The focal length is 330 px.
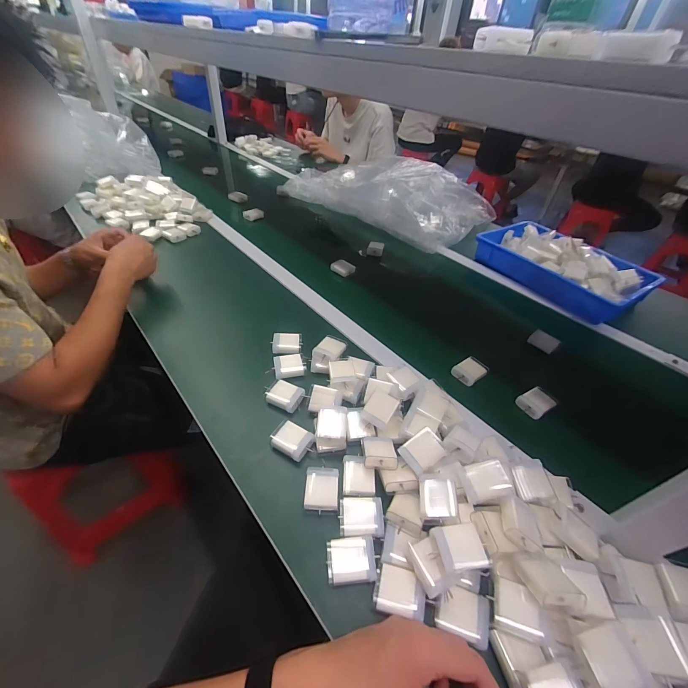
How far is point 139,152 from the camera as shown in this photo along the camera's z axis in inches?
48.19

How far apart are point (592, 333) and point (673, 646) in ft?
1.853

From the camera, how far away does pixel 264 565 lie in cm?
44.5

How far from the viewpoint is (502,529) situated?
0.349m

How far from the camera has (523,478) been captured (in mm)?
427

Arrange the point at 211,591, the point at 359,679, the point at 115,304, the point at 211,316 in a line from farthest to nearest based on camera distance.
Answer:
the point at 211,316
the point at 115,304
the point at 211,591
the point at 359,679

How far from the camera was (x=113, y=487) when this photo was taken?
1.188 meters

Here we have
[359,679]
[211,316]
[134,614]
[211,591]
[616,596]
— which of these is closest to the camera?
[359,679]

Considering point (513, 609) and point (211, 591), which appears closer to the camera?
point (513, 609)

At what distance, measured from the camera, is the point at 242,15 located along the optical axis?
750mm

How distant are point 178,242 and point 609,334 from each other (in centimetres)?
106.5

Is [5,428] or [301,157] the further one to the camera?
[301,157]

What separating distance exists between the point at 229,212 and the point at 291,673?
1.075 metres

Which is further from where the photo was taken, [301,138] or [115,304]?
[301,138]

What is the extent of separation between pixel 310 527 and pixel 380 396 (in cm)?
18.8

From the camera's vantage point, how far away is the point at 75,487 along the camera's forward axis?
3.726 ft

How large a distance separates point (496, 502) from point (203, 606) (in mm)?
397

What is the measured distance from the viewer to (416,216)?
0.935 meters

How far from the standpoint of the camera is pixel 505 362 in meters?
0.686

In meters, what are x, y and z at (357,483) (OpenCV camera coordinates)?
(0.017, 0.177, 0.417)

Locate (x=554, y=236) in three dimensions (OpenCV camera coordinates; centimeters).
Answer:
(59.9, -30.6, 93.4)

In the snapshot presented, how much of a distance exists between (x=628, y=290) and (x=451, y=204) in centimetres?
55.2

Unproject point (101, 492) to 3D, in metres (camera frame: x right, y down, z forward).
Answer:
(-0.866, 0.530, 1.173)
